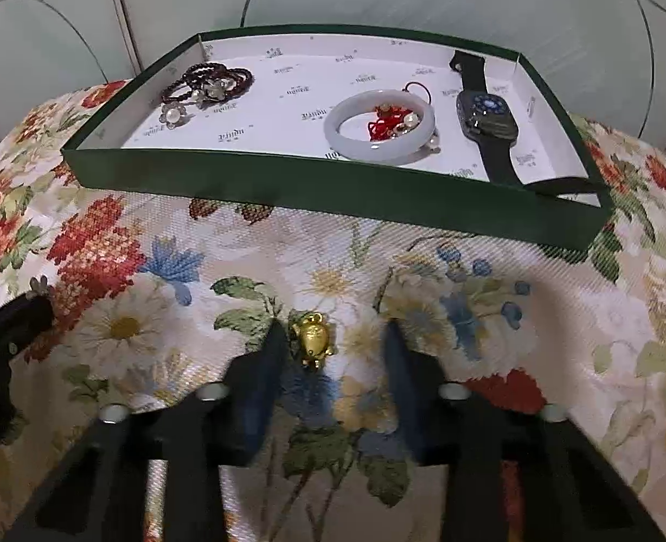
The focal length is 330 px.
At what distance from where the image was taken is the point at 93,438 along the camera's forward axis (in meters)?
0.057

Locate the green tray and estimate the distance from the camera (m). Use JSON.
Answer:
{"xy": [336, 197], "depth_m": 0.151}

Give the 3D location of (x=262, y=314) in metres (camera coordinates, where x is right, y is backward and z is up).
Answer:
(-0.029, -0.134, -0.018)

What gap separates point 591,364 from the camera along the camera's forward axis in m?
0.114

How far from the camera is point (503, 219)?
0.141m

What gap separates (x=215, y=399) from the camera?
7.8 centimetres

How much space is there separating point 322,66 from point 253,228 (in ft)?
0.618

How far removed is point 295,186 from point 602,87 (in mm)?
356

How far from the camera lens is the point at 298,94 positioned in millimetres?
228

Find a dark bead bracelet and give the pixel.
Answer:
(209, 81)

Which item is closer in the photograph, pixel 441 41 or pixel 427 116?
pixel 427 116

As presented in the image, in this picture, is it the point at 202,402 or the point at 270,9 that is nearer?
the point at 202,402

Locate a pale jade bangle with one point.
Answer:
(379, 130)

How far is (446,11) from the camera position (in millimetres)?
224

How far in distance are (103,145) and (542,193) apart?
0.273 m

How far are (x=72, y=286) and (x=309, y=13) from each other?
30.3cm

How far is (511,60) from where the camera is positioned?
0.229 m

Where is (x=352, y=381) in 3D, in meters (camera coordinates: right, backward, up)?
(0.007, -0.119, -0.041)

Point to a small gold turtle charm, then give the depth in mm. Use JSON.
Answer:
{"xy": [312, 337], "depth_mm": 123}

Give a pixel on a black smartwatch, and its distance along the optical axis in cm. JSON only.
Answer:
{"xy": [488, 119], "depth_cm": 18.4}

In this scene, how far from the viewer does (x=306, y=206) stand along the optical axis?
6.31 inches

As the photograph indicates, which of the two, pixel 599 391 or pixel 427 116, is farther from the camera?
pixel 427 116
